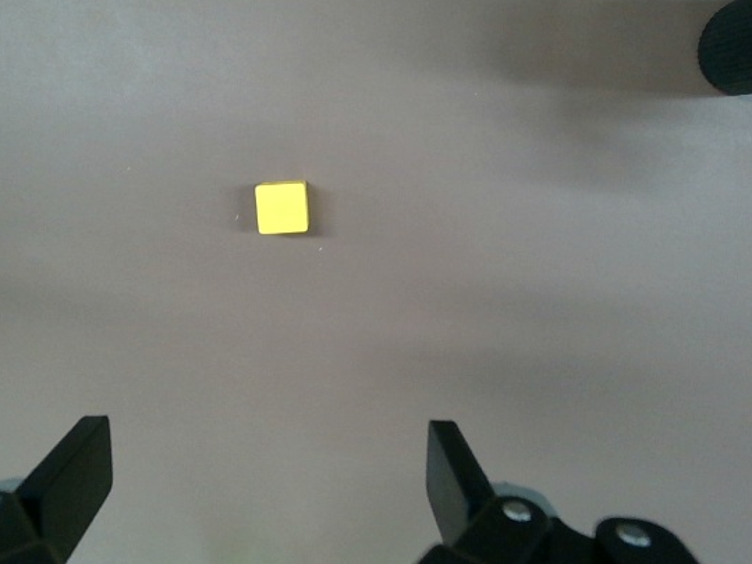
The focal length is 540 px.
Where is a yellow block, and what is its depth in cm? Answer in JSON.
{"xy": [283, 208], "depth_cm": 54.3}
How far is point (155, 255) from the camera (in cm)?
60.9
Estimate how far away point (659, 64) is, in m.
0.551
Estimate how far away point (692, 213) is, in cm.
57.6
